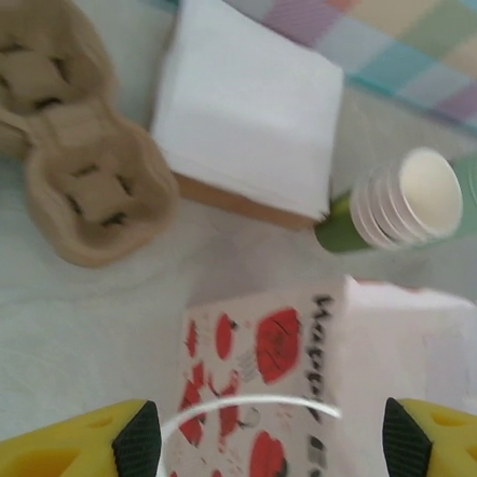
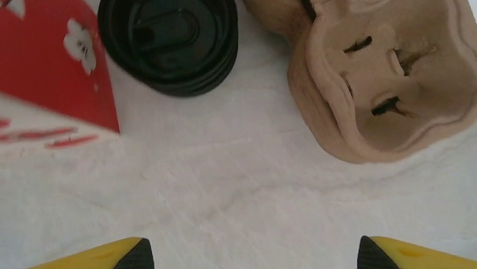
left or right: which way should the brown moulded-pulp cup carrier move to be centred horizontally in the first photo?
Right

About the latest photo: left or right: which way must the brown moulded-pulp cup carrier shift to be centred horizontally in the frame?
Left

